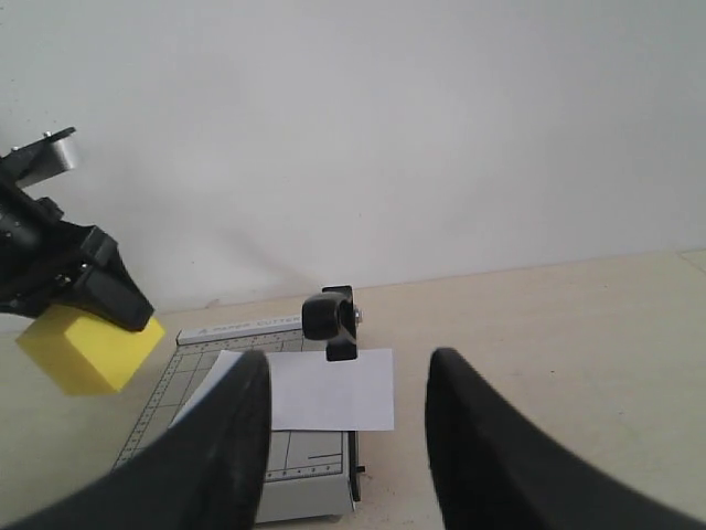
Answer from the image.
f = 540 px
Q: Tell me the sideways offset of the grey gridded cutter board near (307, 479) relative to the end effector.
A: 1.1 in left
Q: Tell me the sideways offset of the paper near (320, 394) relative to the end effector.
A: 0.9 in left
Q: Tell me the sideways offset of the yellow cube relative to the end effector.
A: 5.8 in left
Q: Along the tool's pointing axis, how far past the tip is the grey gridded cutter board?
A: 7.4 in
